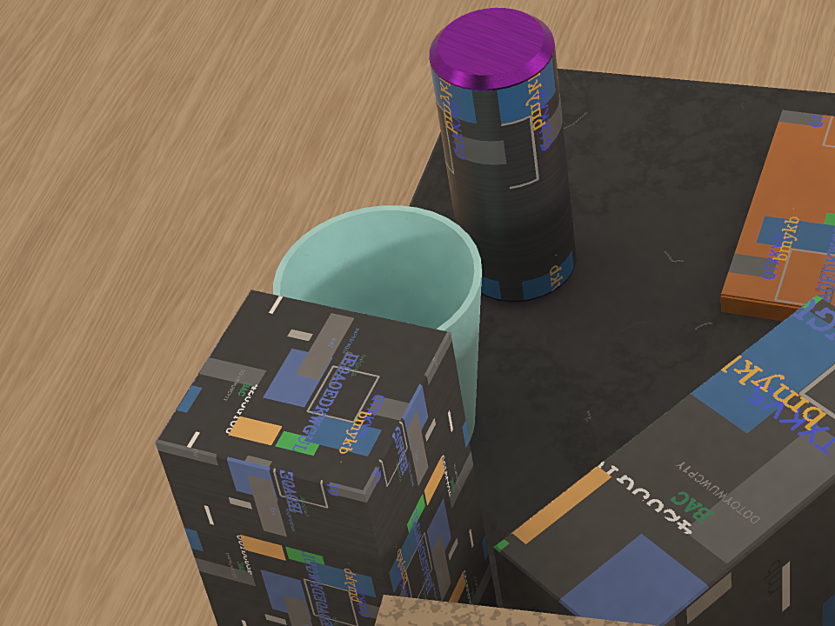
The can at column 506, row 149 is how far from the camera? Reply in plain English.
The can at column 506, row 149 is at a depth of 0.86 m.
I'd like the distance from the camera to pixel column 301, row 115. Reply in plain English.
The camera is separated from pixel column 301, row 115 by 2.39 m.
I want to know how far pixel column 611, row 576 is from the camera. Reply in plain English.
The z-distance from the camera to pixel column 611, row 576 is 0.69 m.
